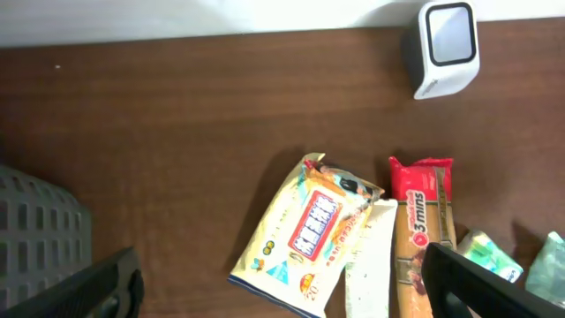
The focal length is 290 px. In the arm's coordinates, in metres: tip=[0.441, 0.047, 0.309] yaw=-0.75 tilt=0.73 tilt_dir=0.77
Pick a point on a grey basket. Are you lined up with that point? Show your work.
Grey basket: at (36, 238)
Spot straight below the gripper: (272, 244)
Offset right in the image ≈ -0.235 m
Offset up in the image ≈ 0.005 m
Image right, in the arm's axes = (cos(yaw), sin(yaw)) = (cos(-0.75), sin(-0.75)) = (0.732, -0.682)
Image up, in the arm's axes = (-sin(yaw), cos(yaw)) = (0.682, 0.732)
Move = offset right × image right + offset up × image up = -0.235 × (0.732, -0.682) + 0.005 × (0.682, 0.732) = (-0.169, 0.164) m
Target = tip + move = (0.441, 0.047) + (-0.169, 0.164) = (0.272, 0.211) m
Distance to move = √((-0.169)² + 0.164²) = 0.235 m
Lined up (within 0.02 m)? 0.235 ≥ 0.02, so no
